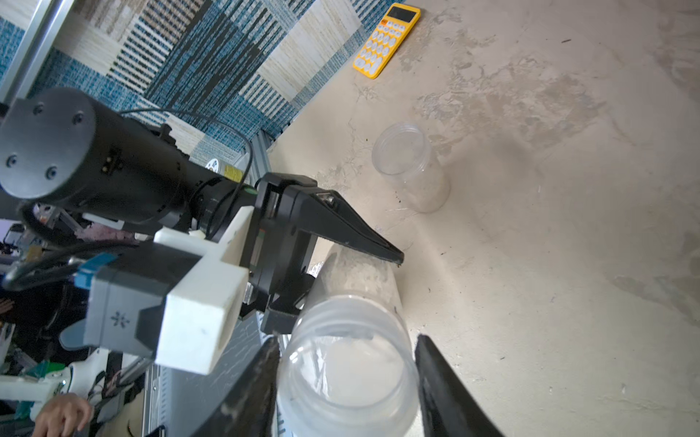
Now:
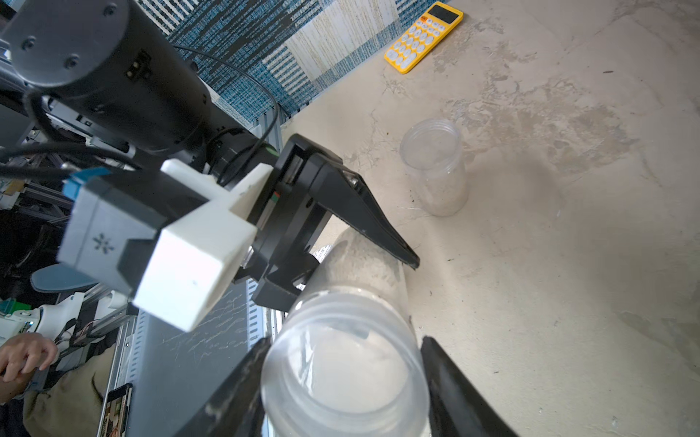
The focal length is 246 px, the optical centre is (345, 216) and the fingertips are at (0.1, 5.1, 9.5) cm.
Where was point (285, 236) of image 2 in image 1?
[278, 265]
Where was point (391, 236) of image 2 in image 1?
[373, 241]
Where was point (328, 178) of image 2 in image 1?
[304, 205]
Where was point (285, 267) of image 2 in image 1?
[286, 293]
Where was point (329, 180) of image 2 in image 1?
[305, 206]
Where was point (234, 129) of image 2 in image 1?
[212, 180]
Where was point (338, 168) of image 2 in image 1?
[311, 194]
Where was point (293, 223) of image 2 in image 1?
[282, 252]
